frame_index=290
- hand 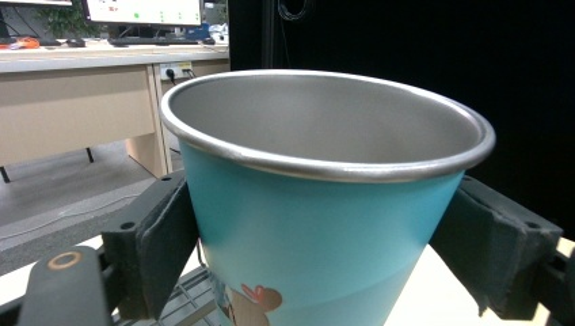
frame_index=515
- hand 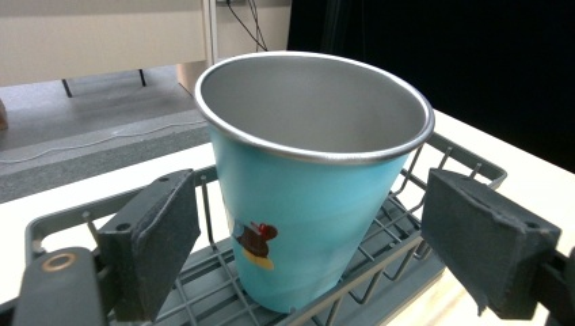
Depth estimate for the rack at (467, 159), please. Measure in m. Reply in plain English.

Its depth is about 0.192 metres.

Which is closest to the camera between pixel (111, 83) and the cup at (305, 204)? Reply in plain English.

The cup at (305, 204).

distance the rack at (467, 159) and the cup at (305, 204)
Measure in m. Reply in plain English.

It comes to 0.149 metres.

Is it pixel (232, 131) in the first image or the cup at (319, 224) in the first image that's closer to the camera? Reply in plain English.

The nearer one is the cup at (319, 224) in the first image.

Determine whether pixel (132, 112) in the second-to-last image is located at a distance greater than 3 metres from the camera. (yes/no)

No.

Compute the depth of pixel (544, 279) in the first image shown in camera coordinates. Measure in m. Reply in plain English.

0.064 metres or so.

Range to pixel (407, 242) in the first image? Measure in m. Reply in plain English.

I'd estimate 0.064 metres.

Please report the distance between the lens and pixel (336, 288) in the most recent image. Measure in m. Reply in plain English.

Estimated at 0.115 metres.

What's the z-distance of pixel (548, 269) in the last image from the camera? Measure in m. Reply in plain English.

Pixel (548, 269) in the last image sits about 0.061 metres away.

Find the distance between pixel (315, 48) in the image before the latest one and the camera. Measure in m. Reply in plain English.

1.245 metres from the camera.

